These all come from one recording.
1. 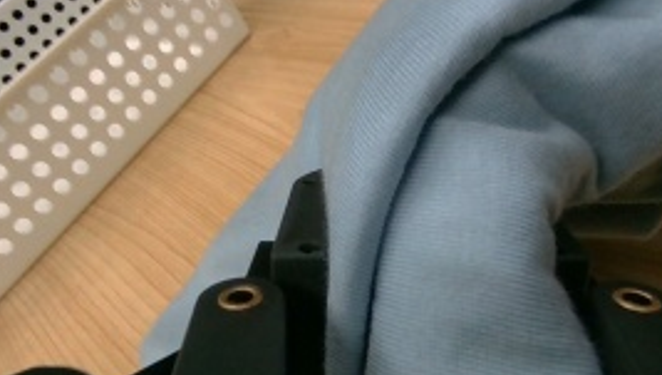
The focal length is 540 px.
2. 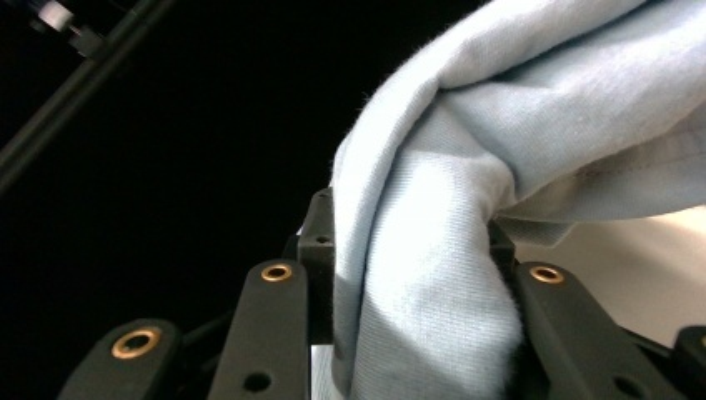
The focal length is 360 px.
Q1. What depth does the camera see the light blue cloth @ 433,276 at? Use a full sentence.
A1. The distance from the camera to the light blue cloth @ 433,276 is 6.5 cm.

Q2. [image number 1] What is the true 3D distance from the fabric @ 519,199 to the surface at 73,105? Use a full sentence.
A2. distance from the fabric @ 519,199 to the surface at 73,105 is roughly 30.3 cm

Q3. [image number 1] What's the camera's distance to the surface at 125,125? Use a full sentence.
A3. The surface at 125,125 lies at roughly 33.7 cm from the camera.

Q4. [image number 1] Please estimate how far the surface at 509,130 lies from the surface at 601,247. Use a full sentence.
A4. The surface at 509,130 and the surface at 601,247 sit about 11.9 cm from each other.

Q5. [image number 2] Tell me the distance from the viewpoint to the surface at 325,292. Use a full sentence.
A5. Judging by eye, the surface at 325,292 is 8.1 cm from the camera.

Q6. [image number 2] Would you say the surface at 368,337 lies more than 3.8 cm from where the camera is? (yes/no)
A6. Yes.

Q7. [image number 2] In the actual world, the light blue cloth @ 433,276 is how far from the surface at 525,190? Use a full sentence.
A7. The distance from the light blue cloth @ 433,276 to the surface at 525,190 is 3.6 cm.

